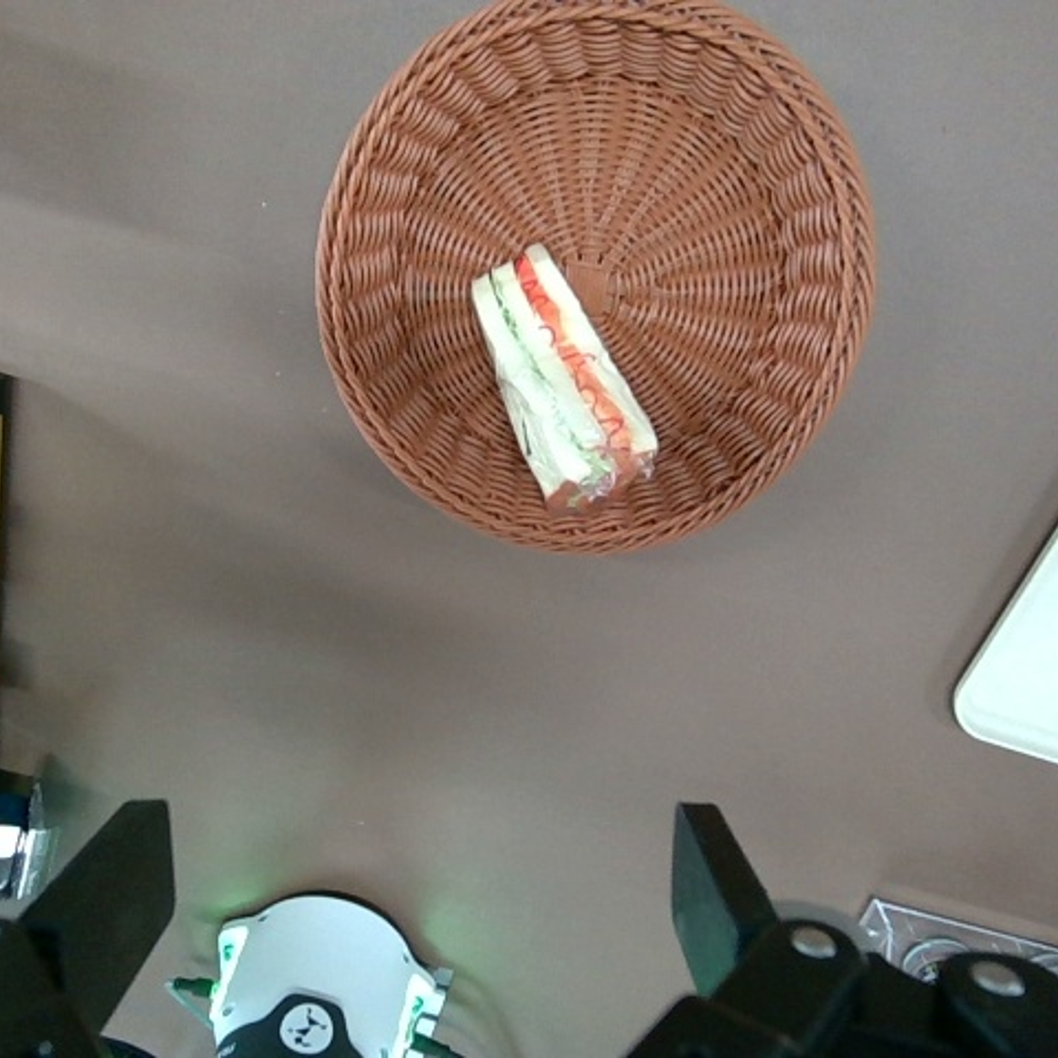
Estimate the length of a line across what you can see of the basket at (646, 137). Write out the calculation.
True size: about 29.1 cm
Opposite edges: (318, 276), (873, 276)
Size in pixels = 873 - 318 = 555 px
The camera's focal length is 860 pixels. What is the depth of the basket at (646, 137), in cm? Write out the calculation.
Depth = focal length * true size / size in pixels = 860 * 29.1 / 555 = 45.1 cm
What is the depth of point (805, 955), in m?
0.101
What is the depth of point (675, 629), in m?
0.587
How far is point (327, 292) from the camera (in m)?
0.465
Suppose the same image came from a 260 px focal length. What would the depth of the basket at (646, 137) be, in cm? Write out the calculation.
Depth = focal length * true size / size in pixels = 260 * 29.1 / 555 = 13.6 cm
